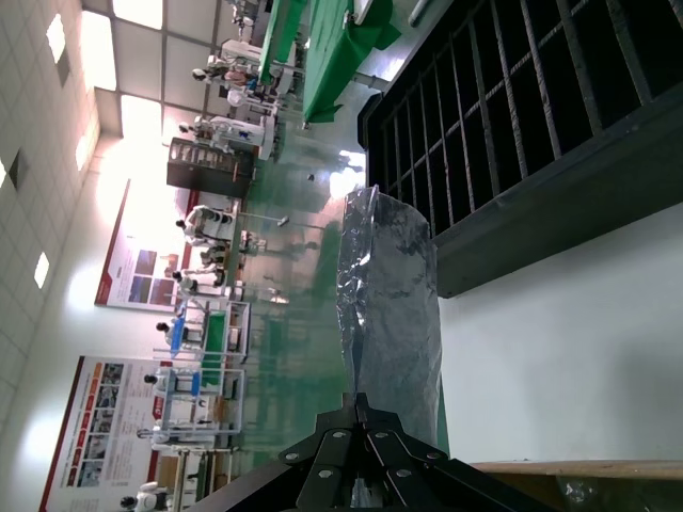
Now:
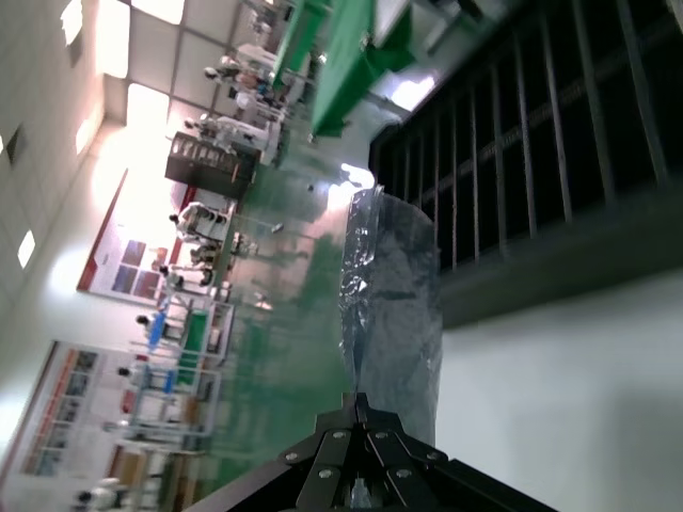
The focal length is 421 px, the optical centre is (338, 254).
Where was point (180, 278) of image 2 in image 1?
[194, 282]
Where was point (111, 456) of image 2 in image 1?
[148, 461]
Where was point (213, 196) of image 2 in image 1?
[217, 197]
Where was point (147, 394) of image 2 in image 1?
[176, 398]
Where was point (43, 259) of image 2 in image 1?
[58, 278]
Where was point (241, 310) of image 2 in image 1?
[257, 307]
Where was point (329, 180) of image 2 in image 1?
[328, 168]
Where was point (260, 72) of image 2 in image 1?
[248, 67]
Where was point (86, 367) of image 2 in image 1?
[114, 378]
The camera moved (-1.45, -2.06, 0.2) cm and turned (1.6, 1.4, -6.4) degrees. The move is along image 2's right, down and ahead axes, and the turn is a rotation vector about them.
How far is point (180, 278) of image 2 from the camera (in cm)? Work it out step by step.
Match in image 1: (194, 282)
Lens distortion: small
With the camera's turn undone = (194, 282) rotated by (-1.6, -1.4, 6.4) degrees = (179, 277)
Shift in x = 179 - 180 = -1 px, too small to triangulate
Depth ~ 680.2 cm
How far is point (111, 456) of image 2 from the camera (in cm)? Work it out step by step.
Match in image 1: (148, 461)
Lens distortion: small
With the camera's turn undone = (148, 461) rotated by (-1.6, -1.4, 6.4) degrees = (110, 455)
Shift in x = 110 - 111 = -1 px, too small to triangulate
Depth ~ 641.0 cm
